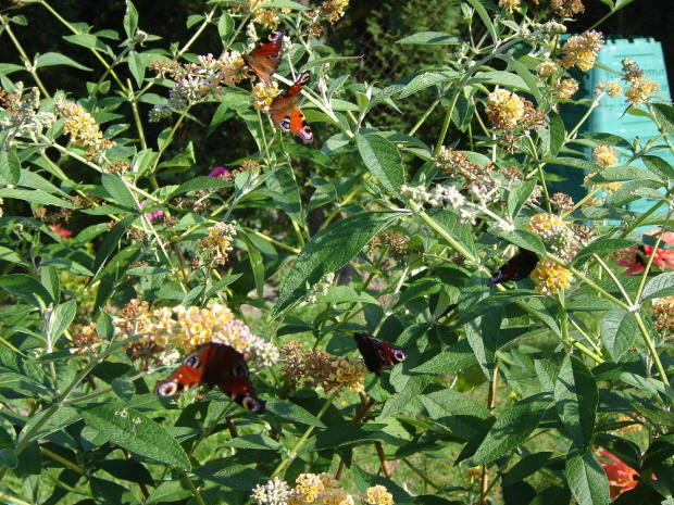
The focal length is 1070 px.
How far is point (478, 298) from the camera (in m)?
0.666
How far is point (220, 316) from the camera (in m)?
0.583
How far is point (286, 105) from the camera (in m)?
0.747
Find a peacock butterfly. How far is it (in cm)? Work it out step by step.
Location: (214, 375)
Edge pixels: (158, 381), (251, 382)
Size in the image = √((251 - 158)² + (382 - 381)²) = 93 px
Real size ≈ 5.0 cm
Distance = focal length · real size / size in the image = 1070 · 5.0 / 93 = 57.5 cm
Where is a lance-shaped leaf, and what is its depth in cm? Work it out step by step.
Location: (331, 252)
Edge pixels: (274, 308), (390, 212)
Size in the image = √((390 - 274)² + (308 - 212)²) = 151 px
Real size ≈ 9.1 cm
Distance = focal length · real size / size in the image = 1070 · 9.1 / 151 = 64.5 cm
